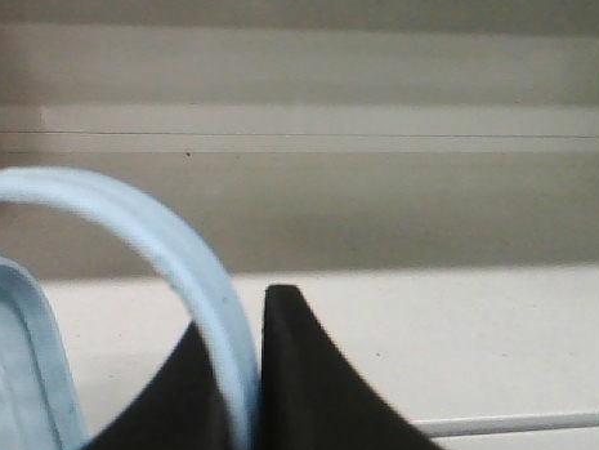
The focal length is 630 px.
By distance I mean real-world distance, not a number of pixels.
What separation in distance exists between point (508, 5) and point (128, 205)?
0.579m

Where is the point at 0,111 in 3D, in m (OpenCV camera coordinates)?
(-0.278, -0.105, 0.568)

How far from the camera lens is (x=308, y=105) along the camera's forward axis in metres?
0.620

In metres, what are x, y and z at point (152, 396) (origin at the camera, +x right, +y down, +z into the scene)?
(-0.018, 0.021, 0.079)

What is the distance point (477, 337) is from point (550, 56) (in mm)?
341

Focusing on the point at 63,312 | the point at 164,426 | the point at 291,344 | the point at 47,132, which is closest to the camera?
the point at 164,426

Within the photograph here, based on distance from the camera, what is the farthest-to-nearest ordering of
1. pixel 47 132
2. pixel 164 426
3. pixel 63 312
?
pixel 47 132 → pixel 63 312 → pixel 164 426

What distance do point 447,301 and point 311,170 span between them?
0.651 ft

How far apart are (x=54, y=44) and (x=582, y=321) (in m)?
0.477

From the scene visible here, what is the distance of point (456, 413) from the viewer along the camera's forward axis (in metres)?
0.383

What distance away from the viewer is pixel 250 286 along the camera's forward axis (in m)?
0.449

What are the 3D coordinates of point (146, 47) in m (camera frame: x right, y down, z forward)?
(-0.139, -0.162, 0.559)

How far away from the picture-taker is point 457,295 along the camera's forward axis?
0.475 m

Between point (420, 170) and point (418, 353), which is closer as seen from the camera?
point (418, 353)

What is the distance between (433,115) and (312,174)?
0.486 ft

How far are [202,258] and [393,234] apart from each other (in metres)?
0.433

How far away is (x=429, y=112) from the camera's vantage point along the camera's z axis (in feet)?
2.133

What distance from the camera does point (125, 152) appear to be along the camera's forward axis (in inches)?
23.24

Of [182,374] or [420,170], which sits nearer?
[182,374]

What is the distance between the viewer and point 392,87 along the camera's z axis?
0.626 m

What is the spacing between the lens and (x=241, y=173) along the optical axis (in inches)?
23.00

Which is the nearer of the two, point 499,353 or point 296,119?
point 499,353

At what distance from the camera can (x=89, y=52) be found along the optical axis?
55.2 cm
